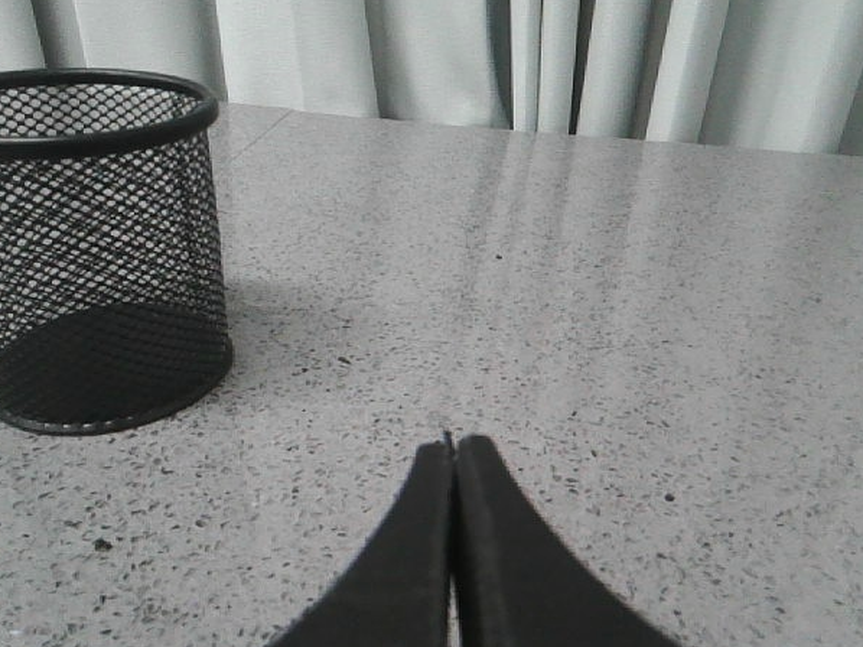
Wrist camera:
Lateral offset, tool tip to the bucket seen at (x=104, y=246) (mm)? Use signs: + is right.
-98
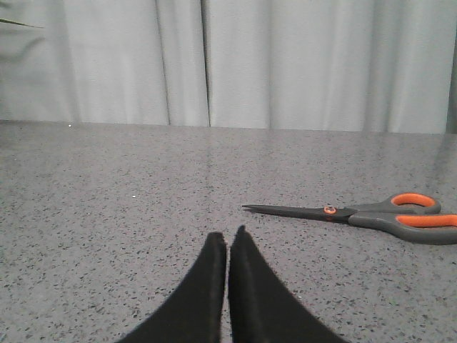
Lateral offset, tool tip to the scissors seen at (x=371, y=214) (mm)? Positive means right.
+130
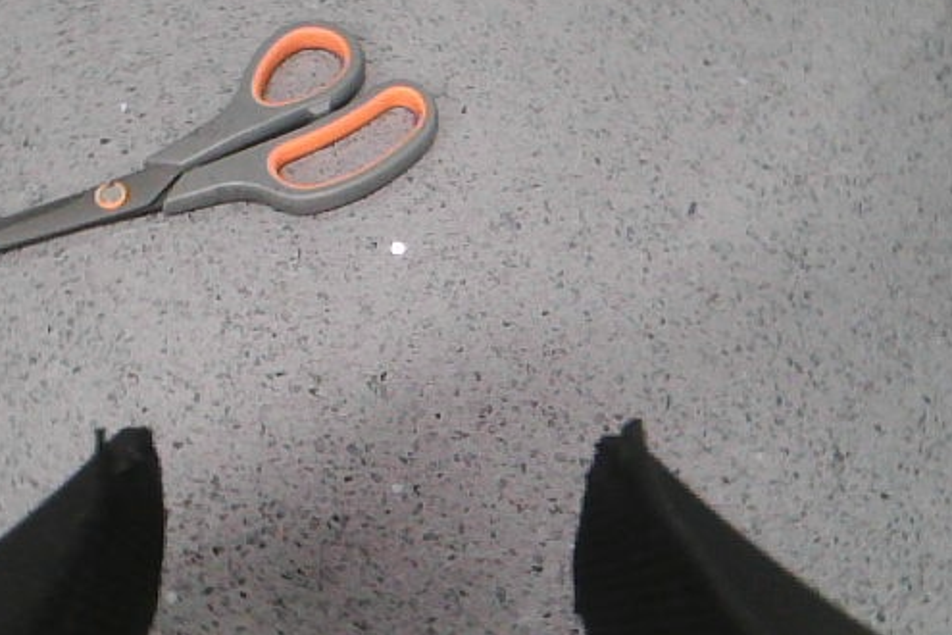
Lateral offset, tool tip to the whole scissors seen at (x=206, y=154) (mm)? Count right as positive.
-57
